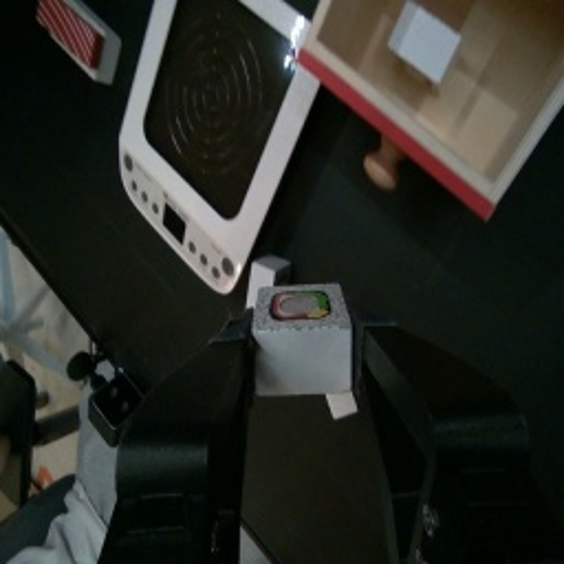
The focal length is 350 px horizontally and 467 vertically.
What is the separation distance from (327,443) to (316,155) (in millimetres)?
187

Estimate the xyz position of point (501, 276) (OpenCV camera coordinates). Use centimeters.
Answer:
(14.5, -0.2, 22.8)

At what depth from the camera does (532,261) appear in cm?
22.0

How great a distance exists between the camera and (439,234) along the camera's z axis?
241 mm

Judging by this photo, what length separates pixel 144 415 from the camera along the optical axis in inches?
3.06

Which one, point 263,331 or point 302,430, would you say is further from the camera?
point 302,430

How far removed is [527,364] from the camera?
228 mm

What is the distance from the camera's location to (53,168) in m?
0.414

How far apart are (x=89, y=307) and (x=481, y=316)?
1.344ft

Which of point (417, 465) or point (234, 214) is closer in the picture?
point (417, 465)

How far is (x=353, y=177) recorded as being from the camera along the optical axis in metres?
0.263

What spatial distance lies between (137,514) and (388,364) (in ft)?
0.216

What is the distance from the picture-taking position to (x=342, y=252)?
276 millimetres

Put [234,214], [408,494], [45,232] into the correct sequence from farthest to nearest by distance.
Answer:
1. [45,232]
2. [234,214]
3. [408,494]

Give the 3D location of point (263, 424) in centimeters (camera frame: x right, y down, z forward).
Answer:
(-2.0, 10.4, 33.5)

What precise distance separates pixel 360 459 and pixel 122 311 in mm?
279

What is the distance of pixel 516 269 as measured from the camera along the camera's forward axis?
0.224 meters

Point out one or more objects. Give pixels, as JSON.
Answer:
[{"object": "drawer", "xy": [452, 100]}]
